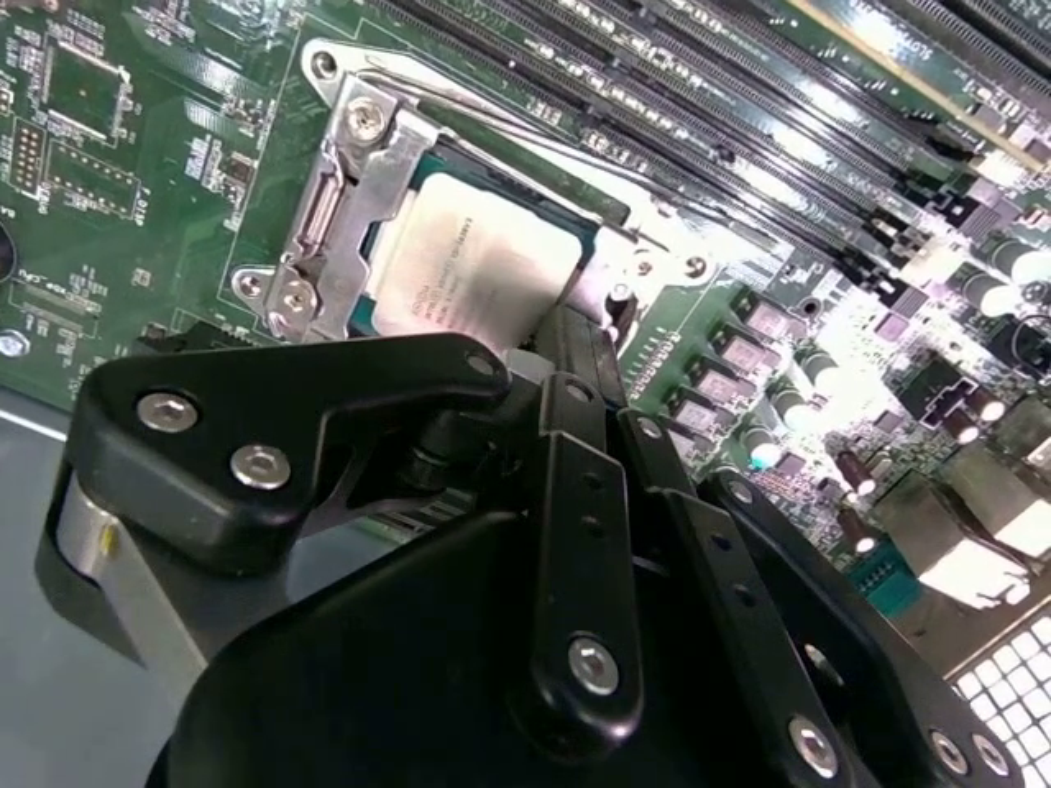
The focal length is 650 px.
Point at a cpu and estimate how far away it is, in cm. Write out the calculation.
Pixel: (468, 255)
Opposite edges: (382, 239), (545, 310)
Size in the image = sqrt((545 - 382)^2 + (310 - 239)^2) = 178 px
Actual size ≈ 4.1 cm
Distance from the camera = focal length * actual size / size in the image = 650 * 4.1 / 178 = 15.0 cm
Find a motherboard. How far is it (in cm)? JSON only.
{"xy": [133, 148], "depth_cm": 14.8}
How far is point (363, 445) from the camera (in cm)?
9.9
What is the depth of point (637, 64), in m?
0.134
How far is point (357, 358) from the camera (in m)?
0.099
